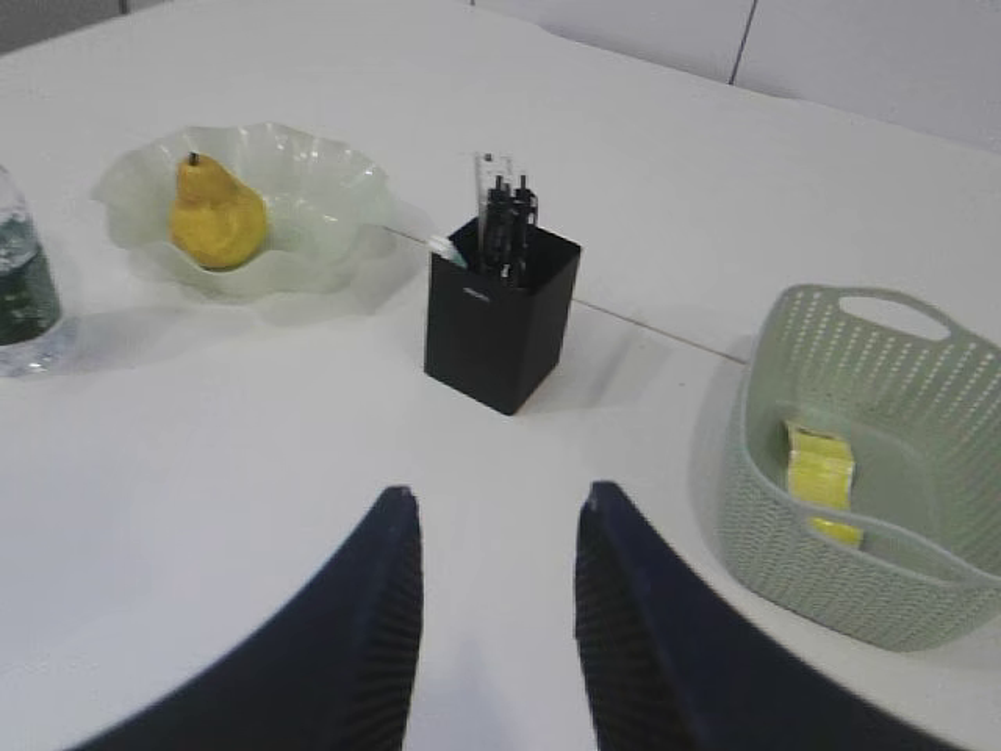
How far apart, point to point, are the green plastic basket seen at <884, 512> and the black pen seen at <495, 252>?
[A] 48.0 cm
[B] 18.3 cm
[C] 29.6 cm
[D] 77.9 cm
[C]
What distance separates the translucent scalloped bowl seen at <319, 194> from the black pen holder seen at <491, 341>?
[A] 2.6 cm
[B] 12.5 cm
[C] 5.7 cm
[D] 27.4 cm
[D]
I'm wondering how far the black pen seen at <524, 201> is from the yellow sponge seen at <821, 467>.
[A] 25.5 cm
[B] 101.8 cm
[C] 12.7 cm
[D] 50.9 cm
[A]
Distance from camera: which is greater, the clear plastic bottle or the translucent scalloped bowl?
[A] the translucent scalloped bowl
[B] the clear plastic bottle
[A]
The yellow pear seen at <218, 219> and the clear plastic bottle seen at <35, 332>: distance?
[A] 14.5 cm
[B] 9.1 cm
[A]
